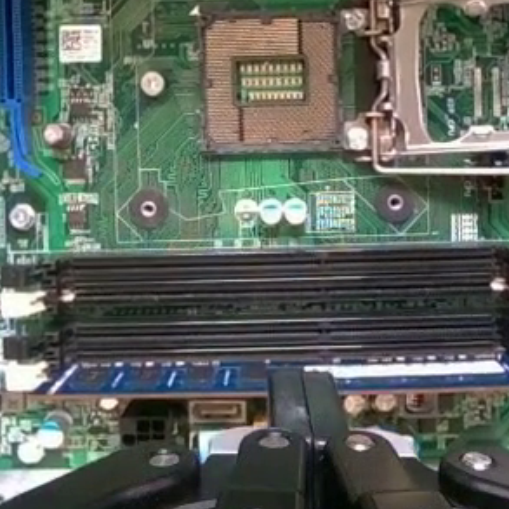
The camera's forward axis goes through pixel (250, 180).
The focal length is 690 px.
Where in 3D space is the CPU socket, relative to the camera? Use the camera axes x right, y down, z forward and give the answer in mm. (8, -31, 208)
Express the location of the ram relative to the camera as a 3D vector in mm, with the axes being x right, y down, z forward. (-9, 56, 196)
